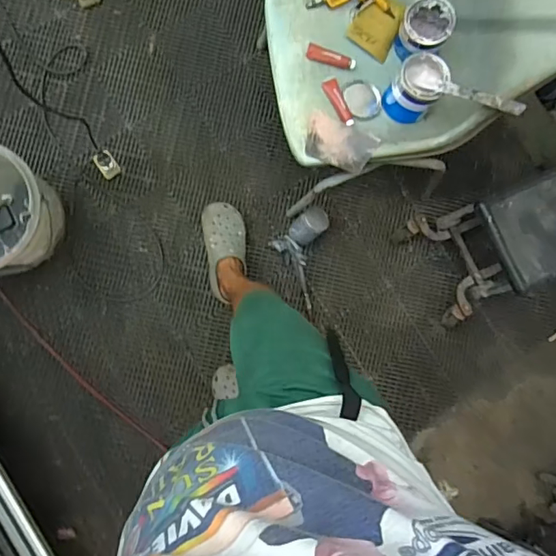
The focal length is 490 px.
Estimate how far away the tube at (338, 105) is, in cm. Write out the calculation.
Edges: (328, 79), (348, 126)
Physical size ≈ 11.4 cm
Size in the image = √((348 − 328)² + (126 − 79)²) = 51 px
Depth = focal length × physical size / size in the image = 490 × 11.4 / 51 = 109.5 cm
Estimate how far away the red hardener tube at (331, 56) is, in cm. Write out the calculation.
Edges: (306, 49), (355, 66)
Physical size ≈ 11.7 cm
Size in the image = √((355 − 306)² + (66 − 49)²) = 52 px
Depth = focal length × physical size / size in the image = 490 × 11.7 / 52 = 110.2 cm
